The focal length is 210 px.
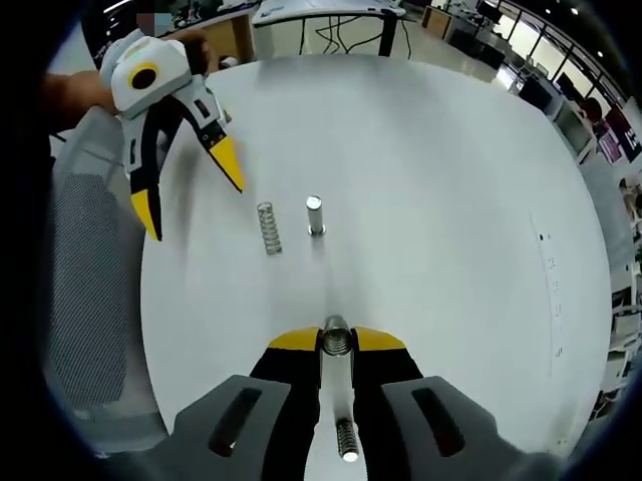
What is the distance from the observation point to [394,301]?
0.184 m

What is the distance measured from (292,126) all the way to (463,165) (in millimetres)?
244

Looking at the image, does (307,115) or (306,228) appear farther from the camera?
(307,115)

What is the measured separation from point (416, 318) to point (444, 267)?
61 mm

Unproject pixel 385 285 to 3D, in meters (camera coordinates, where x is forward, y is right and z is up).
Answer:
(0.189, 0.052, -0.045)

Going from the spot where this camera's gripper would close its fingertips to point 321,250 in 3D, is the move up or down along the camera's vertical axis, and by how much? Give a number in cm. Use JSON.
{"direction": "up", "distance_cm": 4.9}

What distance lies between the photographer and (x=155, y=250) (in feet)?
0.633

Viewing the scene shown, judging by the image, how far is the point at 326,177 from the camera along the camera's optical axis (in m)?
0.227

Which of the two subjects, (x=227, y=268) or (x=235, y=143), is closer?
(x=227, y=268)

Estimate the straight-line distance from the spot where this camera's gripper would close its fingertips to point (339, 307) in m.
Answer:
0.056

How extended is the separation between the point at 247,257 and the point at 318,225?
77 mm

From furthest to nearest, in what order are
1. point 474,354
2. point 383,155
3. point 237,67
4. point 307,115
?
point 237,67 > point 307,115 > point 383,155 > point 474,354

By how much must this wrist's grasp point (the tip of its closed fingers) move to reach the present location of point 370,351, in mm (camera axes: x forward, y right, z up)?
(-43, 14, 12)

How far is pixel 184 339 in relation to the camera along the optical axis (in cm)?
16.2

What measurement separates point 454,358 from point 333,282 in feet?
0.495

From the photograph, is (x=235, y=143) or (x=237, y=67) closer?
(x=235, y=143)

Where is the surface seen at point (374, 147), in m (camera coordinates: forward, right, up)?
(0.245, 0.057, 0.111)

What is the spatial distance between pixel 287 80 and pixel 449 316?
42.9 centimetres

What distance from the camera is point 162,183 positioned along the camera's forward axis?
22.5cm

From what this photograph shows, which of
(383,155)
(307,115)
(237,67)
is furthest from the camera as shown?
(237,67)

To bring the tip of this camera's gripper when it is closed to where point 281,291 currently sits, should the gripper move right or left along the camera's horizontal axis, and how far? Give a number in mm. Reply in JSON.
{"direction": "left", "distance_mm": 47}

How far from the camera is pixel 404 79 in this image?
0.321 m

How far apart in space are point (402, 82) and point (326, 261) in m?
0.371

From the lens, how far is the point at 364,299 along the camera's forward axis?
18.4cm

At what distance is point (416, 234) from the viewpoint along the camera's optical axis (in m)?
0.207

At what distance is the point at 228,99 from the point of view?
285 mm

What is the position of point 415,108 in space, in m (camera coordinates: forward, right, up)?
(0.283, 0.142, 0.211)
